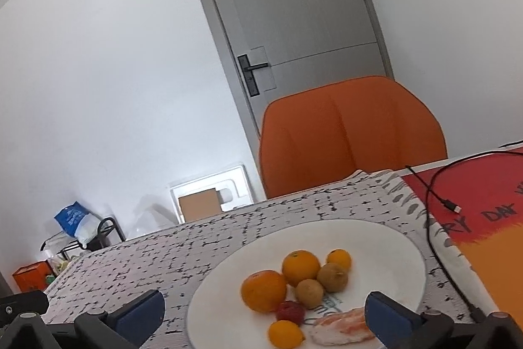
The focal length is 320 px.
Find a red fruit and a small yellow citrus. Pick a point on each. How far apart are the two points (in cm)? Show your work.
Red fruit: pixel (290, 312), depth: about 24.3 cm
Small yellow citrus: pixel (285, 334), depth: about 22.4 cm
Difference across the image: about 1.3 cm
Depth difference = 24.3 - 22.4 = 1.9 cm
Total distance = sqrt(difference across the image^2 + depth difference^2) = sqrt(1.3^2 + 1.9^2) = 2.3 cm
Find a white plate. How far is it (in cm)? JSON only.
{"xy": [380, 243], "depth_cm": 27.8}
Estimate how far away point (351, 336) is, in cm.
20.3
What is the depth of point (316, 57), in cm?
147.4
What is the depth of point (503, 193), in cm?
32.8
